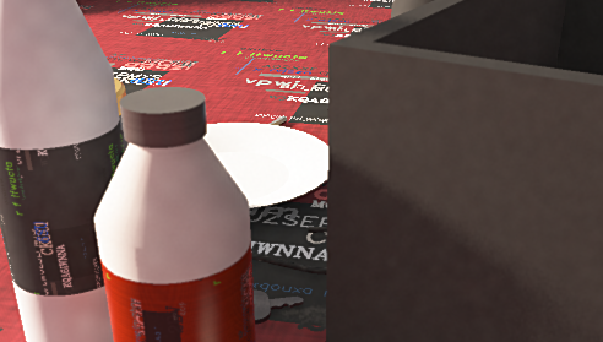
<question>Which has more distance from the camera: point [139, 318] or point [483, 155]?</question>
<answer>point [139, 318]</answer>
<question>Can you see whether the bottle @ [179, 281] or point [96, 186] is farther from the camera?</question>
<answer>point [96, 186]</answer>
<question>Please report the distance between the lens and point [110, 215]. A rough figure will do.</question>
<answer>~0.24 m</answer>
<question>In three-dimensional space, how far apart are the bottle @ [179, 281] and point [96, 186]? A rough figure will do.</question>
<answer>~0.09 m</answer>
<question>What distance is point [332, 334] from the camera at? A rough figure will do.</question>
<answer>~0.28 m</answer>
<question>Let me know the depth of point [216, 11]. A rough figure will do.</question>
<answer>~1.13 m</answer>
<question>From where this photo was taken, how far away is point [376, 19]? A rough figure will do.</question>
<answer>~1.09 m</answer>
